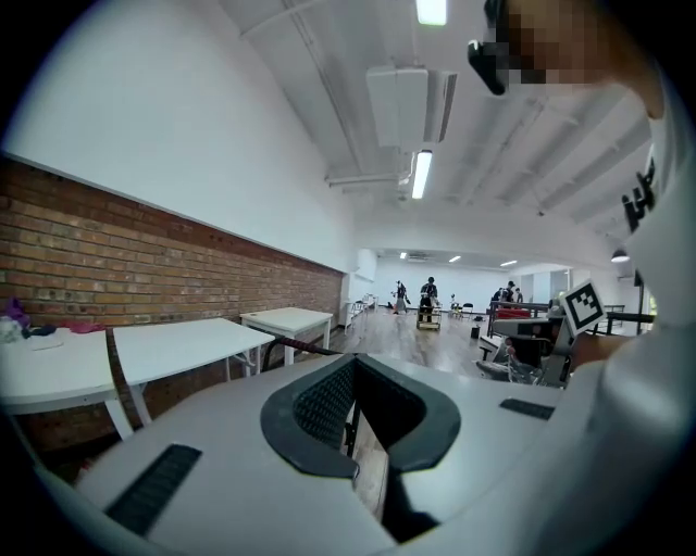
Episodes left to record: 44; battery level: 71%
<question>how far away is the point @ [426, 316] from pixel [472, 367]
Use metres. Leave out the unit.</question>
<answer>2.69</answer>
<question>Find the depth of pixel [346, 332]. Use metres. Leave out the unit.</question>
<answer>3.59</answer>
<question>How far away does the point @ [426, 316] sit from the point where this was shot in metres? Leave out the unit.</question>
<answer>4.63</answer>
<question>Pixel [410, 257] nearer to the lens than pixel [266, 314]?</question>
<answer>no</answer>
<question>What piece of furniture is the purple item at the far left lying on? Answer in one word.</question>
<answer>Table</answer>
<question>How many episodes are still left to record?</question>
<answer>There are 44 episodes left to record.</answer>
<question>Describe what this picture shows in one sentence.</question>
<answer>A wide-angle view past a grey and black gripper shows a large bright room with white furniture along the left side, a black-and-white square marker on the right, and several people in the background.</answer>
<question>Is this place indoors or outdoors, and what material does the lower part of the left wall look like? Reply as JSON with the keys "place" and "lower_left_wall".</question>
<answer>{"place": "indoors", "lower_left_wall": "brick"}</answer>
